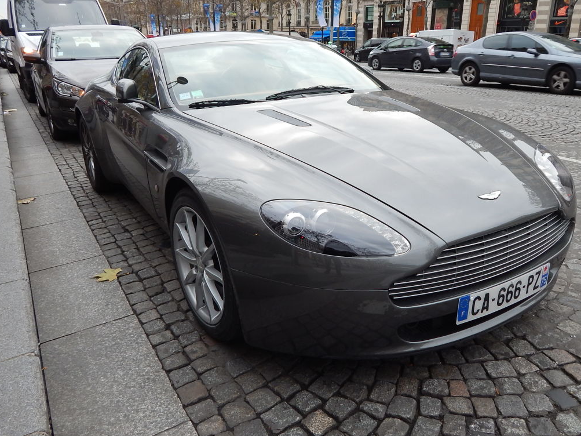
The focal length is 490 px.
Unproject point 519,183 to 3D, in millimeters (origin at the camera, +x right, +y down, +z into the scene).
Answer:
(1033, -155, 2165)

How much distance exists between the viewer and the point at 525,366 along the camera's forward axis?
2.14 meters

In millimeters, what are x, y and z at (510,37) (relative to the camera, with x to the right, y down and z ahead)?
(5798, -4737, 12609)

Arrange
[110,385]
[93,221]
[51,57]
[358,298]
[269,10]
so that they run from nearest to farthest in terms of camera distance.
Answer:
[358,298]
[110,385]
[93,221]
[51,57]
[269,10]

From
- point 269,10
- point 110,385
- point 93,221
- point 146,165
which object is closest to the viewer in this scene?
point 110,385

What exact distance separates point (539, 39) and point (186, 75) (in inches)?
462

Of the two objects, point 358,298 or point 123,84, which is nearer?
point 358,298

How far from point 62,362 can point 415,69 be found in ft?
68.1

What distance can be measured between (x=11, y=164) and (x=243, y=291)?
534 cm

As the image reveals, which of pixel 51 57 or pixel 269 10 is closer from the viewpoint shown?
pixel 51 57

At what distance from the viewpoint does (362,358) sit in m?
1.90

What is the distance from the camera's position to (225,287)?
2153 mm

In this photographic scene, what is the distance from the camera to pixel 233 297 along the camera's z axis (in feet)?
6.96

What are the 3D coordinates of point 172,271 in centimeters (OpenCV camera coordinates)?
(-76, 35, 325)

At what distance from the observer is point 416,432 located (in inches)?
72.5

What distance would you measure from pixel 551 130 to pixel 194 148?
21.2 feet

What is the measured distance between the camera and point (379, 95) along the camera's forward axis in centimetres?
332

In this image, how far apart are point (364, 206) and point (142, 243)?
232 cm

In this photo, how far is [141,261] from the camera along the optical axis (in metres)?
3.43

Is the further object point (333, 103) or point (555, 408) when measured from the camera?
point (333, 103)

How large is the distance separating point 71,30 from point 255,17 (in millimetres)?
76603

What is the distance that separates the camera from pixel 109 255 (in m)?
3.56

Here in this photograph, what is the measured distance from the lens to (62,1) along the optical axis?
12347mm
